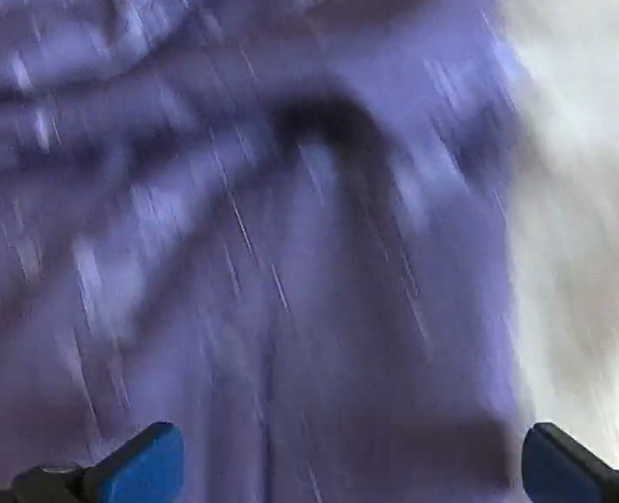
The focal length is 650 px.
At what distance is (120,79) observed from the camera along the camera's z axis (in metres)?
0.214

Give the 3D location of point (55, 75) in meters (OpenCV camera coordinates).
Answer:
(-0.098, -0.068, 0.231)

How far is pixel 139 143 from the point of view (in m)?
0.215

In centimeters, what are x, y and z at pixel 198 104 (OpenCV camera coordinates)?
(-3.6, -4.7, 20.3)

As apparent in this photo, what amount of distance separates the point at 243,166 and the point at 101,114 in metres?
0.053

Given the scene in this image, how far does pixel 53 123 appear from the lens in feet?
0.705

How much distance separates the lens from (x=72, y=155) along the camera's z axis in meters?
0.220

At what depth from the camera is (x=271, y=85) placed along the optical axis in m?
0.196

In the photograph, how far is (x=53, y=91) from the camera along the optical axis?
8.89 inches

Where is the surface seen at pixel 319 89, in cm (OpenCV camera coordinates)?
(0.3, -4.9, 19.3)

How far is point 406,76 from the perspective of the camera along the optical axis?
0.193 m

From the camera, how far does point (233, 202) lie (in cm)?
20.0

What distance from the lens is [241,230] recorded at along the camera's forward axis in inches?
7.70
